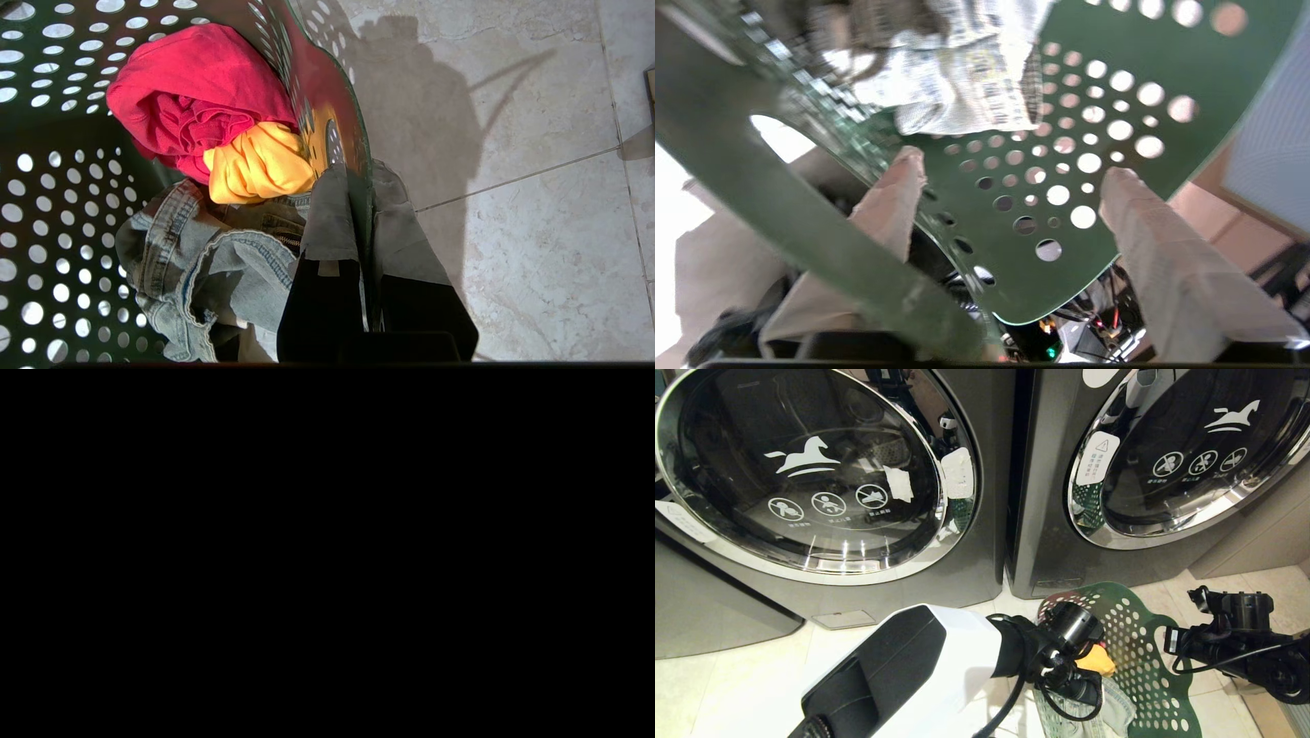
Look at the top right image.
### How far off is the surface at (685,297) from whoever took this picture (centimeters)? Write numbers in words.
Forty-four centimetres

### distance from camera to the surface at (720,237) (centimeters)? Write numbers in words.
Forty-three centimetres

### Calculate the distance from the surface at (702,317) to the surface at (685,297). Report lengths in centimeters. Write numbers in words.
Five centimetres

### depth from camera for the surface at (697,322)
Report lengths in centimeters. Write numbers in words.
Forty-six centimetres

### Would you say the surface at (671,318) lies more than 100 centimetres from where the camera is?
Nope

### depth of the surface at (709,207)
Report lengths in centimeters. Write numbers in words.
Forty-one centimetres

